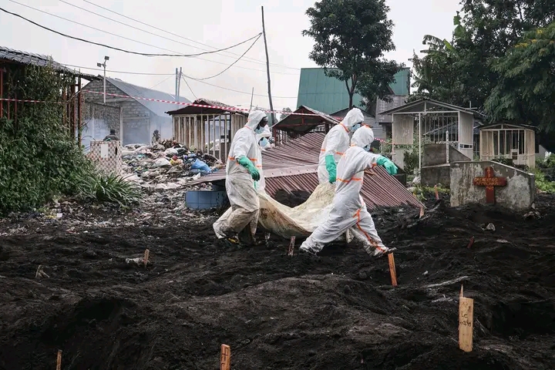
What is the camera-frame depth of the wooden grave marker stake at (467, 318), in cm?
375.4
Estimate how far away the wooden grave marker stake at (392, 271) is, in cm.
712.5
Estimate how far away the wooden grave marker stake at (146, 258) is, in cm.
823.4
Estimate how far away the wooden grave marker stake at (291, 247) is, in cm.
840.6
